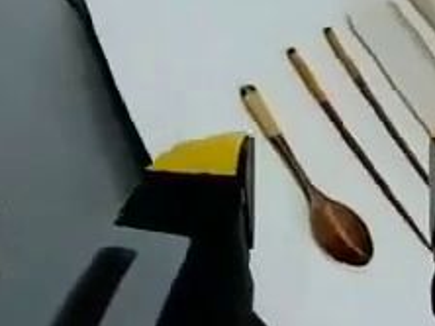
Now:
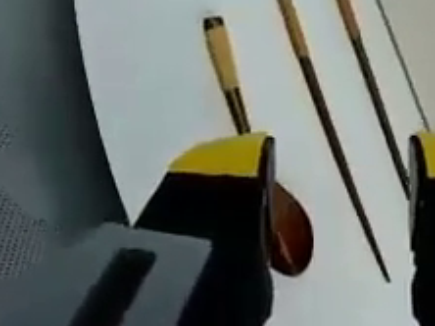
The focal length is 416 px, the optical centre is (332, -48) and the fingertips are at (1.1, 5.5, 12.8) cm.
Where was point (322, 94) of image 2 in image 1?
[345, 126]
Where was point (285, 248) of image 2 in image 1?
[351, 244]
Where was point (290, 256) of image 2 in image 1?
[360, 249]
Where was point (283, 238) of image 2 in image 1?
[348, 237]
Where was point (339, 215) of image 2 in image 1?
[386, 215]
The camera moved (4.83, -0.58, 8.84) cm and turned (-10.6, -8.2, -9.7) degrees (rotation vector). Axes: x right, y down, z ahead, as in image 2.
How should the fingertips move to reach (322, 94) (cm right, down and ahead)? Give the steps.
Match in image 1: (345, 126)
Lens distortion: significant, but it mostly cancels in the depth
Without the rotation = (345, 126) rotated by (10.6, 8.2, 9.7) degrees = (381, 47)
Parallax in x = 381 − 322 = 59 px
Pixels from centre = 381 − 332 = 49 px
Depth = (focal length × move right − pixels from centre × move ahead) ÷ parallax = (416 × 4.83 − 49 × 8.84) ÷ 59 = (2009.28 − 433.16) ÷ 59 = 1576.12 ÷ 59 = 26.7 cm
Right of the camera ≈ -0.7 cm
Down from the camera ≈ 9.6 cm
From the fingertips = (right, down, depth) − fingertips = (-0.7, 9.6, 26.7) − (1.1, 5.5, 12.8) = (-1.8, 4.1, 13.9) cm
Between the fingers? no
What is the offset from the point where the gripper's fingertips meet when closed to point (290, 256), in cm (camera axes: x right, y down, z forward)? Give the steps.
Match in image 1: (360, 249)
Lens distortion: significant, but it mostly cancels in the depth
Without the rotation = (360, 249) rotated by (10.6, 8.2, 9.7) degrees = (374, 153)
Parallax in y = 153 − 256 = -103 px
Pixels from centre = 153 − (-48) = 201 px
Depth = (focal length × move down − pixels from centre × move ahead) ÷ parallax = (416 × (-0.58) − 201 × 8.84) ÷ (-103) = (-241.28 − 1776.84) ÷ (-103) = -2018.12 ÷ (-103) = 19.6 cm
Right of the camera ≈ -2.4 cm
Down from the camera ≈ 17.9 cm
From the fingertips = (right, down, depth) − fingertips = (-2.4, 17.9, 19.6) − (1.1, 5.5, 12.8) = (-3.5, 12.4, 6.8) cm
Between the fingers? no
